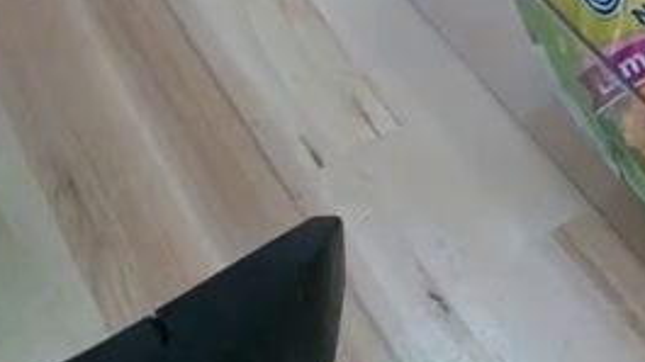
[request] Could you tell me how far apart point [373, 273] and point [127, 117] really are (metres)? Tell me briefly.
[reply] I'd say 0.118 m.
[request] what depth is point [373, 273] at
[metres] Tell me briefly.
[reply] Roughly 0.297 m.
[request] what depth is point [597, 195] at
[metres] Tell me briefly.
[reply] About 0.306 m from the camera.
